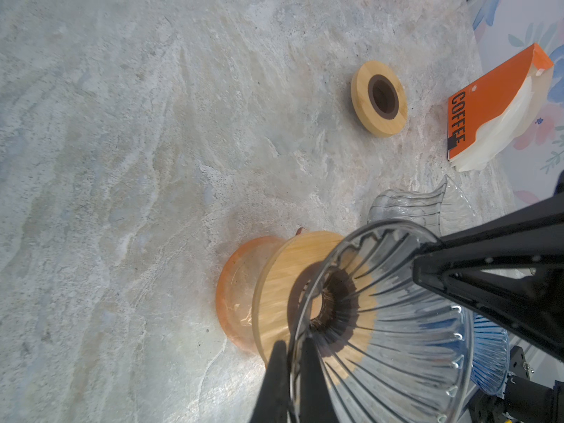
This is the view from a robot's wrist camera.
Pick the farther one: the point at (478, 92) or the round wooden collar at (280, 289). The point at (478, 92).
Estimate how far from the lens the point at (160, 75) is. 232 mm.
In this picture, how far from the camera is the point at (497, 291)? 120 mm.
Judging from the image, how far is the round wooden collar at (280, 289) from the point at (527, 58)? 489 mm.
Depth of the point at (551, 35) from the viewer? 483 mm.
Checking: how far is the point at (527, 58) from my camera right now? 342 mm.
Depth reading at the point at (424, 392)? 133 mm.
